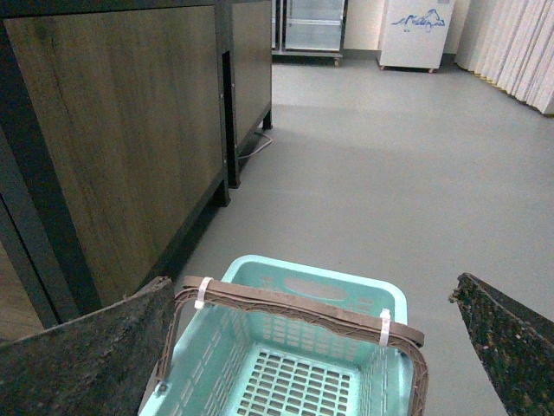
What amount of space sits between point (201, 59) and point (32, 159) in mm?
559

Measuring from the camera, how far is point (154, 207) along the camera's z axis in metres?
0.621

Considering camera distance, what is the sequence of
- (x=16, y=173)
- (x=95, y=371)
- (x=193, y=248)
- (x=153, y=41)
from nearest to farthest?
(x=95, y=371)
(x=16, y=173)
(x=153, y=41)
(x=193, y=248)

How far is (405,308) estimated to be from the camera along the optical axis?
19.27 inches

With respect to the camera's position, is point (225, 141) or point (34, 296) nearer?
point (34, 296)

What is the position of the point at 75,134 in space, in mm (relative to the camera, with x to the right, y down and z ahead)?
(-233, -90, 397)

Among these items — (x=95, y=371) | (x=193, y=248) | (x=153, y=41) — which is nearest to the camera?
(x=95, y=371)

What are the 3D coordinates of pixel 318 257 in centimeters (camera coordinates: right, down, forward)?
(10.2, 10.9, 83.9)

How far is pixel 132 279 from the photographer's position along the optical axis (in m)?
0.559

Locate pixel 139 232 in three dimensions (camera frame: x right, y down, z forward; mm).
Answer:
(-227, 33, 572)

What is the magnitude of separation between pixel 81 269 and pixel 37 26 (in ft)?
0.870

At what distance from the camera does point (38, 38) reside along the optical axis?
0.332 metres

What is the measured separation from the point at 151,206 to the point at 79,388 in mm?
576

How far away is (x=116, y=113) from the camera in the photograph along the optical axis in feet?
1.576

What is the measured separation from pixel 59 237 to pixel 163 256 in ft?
1.008

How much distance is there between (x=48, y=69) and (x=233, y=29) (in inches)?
28.48

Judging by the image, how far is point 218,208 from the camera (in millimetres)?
1015

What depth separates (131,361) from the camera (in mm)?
79

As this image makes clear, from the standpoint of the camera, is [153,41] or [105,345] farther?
[153,41]

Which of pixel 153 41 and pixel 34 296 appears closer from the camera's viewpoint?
pixel 34 296

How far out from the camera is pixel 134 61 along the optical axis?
0.518 meters

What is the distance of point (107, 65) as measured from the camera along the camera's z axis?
17.75 inches

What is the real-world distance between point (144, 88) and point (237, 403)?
52.9cm
